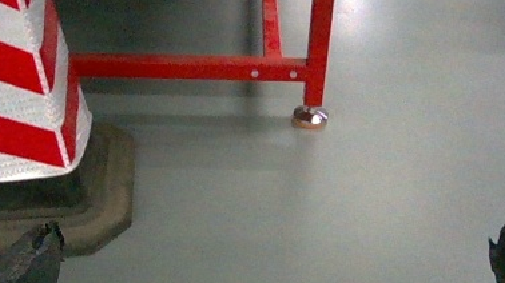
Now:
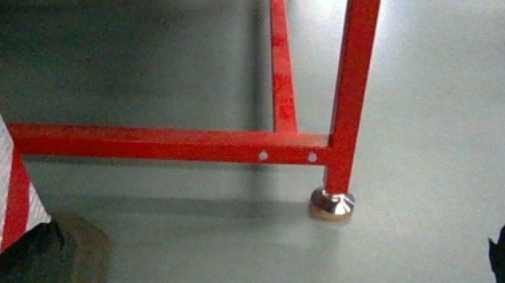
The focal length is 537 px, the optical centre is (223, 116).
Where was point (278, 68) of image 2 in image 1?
[267, 16]
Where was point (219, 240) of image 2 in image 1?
[221, 141]
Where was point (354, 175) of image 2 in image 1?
[327, 93]
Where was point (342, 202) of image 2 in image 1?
[318, 114]
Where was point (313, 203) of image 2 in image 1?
[295, 117]
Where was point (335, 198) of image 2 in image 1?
[312, 111]
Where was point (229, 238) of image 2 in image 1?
[228, 140]
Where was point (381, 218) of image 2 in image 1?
[349, 127]
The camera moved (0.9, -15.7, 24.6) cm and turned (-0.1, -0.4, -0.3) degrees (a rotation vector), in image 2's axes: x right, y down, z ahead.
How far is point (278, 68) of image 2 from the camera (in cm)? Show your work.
Same point in image 1: (267, 16)
Lens distortion: small
Corrected for the turn = (267, 16) rotated by (0.1, 0.4, 0.3) degrees = (271, 15)
Parallax in y = 15 - 68 = -53 px
Pixels from centre = 15 - 116 = -101 px
Depth = (focal length * move down - pixels from centre * move ahead) / parallax = (537 * (-15.7) - (-101) * 24.6) / (-53) = (-8430.9 - (-2484.6)) / (-53) = -5946.3 / (-53) = 112.2 cm
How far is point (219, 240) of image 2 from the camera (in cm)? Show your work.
Same point in image 1: (221, 141)
Lens distortion: small
Corrected for the turn = (221, 141) rotated by (0.1, 0.4, 0.3) degrees = (225, 140)
Parallax in y = 140 - 240 = -100 px
Pixels from centre = 140 - 116 = 24 px
Depth = (focal length * move down - pixels from centre * move ahead) / parallax = (537 * (-15.7) - 24 * 24.6) / (-100) = (-8430.9 - 590.4) / (-100) = -9021.3 / (-100) = 90.2 cm
